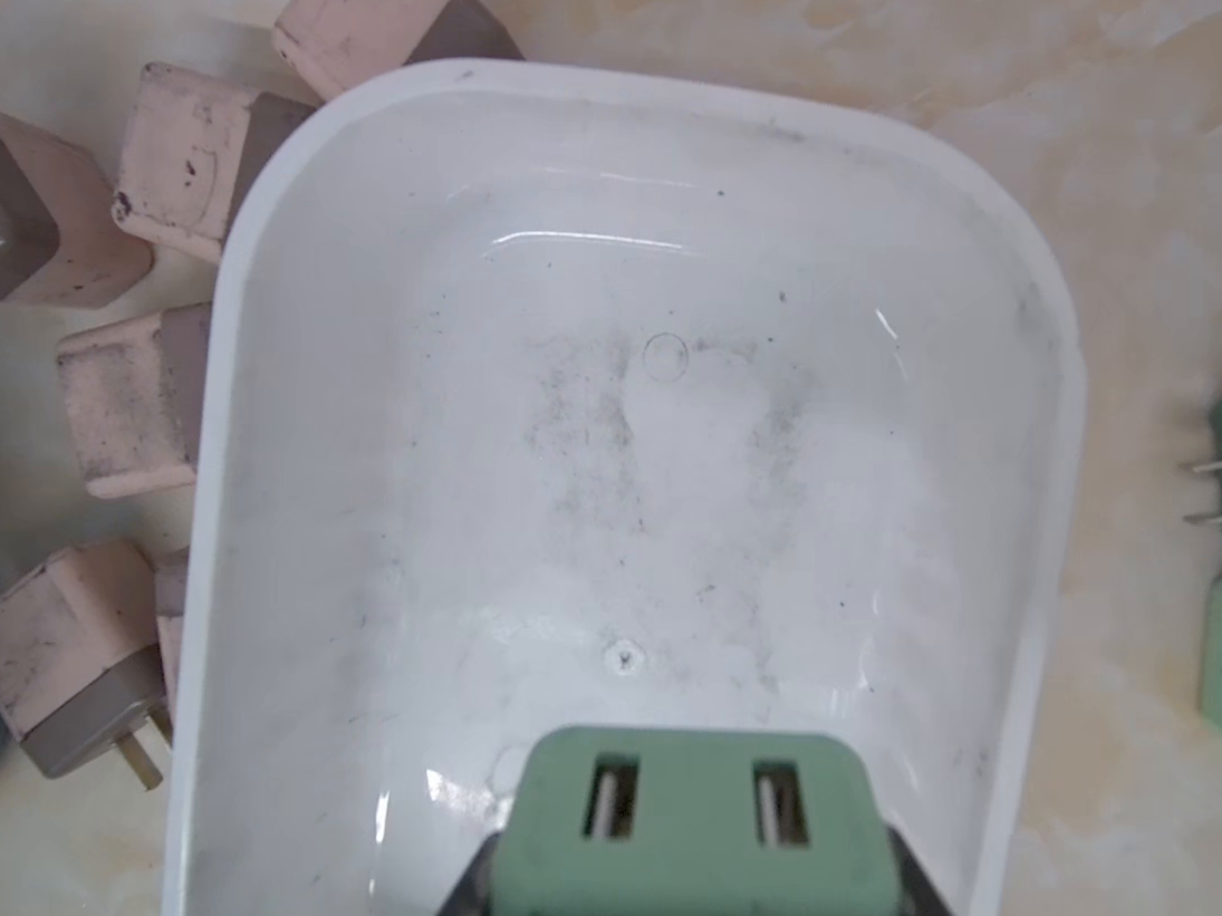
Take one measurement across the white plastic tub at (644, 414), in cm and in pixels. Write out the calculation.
Actual size ≈ 16.3 cm
Edge pixels: (191, 593), (1041, 673)
Apparent size = √((1041 − 191)² + (673 − 593)²) = 854 px
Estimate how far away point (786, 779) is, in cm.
8.7
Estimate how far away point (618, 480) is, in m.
0.208
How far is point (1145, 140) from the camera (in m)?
0.195
